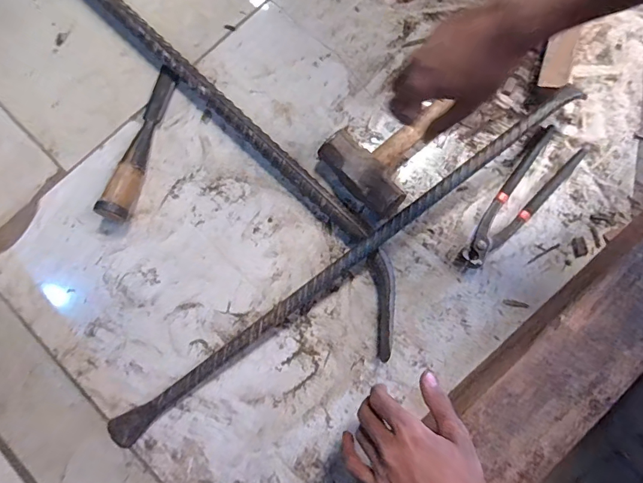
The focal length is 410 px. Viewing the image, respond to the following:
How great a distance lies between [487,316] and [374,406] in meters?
0.214

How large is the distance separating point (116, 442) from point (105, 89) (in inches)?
18.40

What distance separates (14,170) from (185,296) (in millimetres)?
299

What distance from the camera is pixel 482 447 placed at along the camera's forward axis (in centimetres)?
36.4

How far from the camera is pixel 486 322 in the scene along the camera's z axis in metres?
0.507

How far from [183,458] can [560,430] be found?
39.9 centimetres

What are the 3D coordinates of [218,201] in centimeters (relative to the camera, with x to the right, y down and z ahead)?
(-13.6, -5.3, 54.5)

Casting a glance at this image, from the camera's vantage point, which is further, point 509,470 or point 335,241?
point 335,241

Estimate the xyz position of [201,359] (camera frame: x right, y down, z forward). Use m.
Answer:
(-0.146, 0.143, 0.498)

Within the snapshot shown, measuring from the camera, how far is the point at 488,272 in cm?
51.9

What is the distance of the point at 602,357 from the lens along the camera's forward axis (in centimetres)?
37.5

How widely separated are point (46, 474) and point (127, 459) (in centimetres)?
9.5

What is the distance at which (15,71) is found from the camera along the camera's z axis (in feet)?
1.952

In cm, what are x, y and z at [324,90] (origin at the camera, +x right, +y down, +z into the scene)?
(0.4, -21.1, 57.6)

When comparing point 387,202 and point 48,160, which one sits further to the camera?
point 48,160

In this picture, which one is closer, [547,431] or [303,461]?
[547,431]

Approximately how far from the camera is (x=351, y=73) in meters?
0.582

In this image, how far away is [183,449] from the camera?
0.482 meters

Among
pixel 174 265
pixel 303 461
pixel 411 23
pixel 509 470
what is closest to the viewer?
pixel 509 470

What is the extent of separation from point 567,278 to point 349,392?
11.99 inches

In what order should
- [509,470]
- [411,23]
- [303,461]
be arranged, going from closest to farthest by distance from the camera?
[509,470] < [303,461] < [411,23]

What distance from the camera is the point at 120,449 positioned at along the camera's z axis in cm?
48.0

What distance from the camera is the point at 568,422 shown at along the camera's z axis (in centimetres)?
36.2
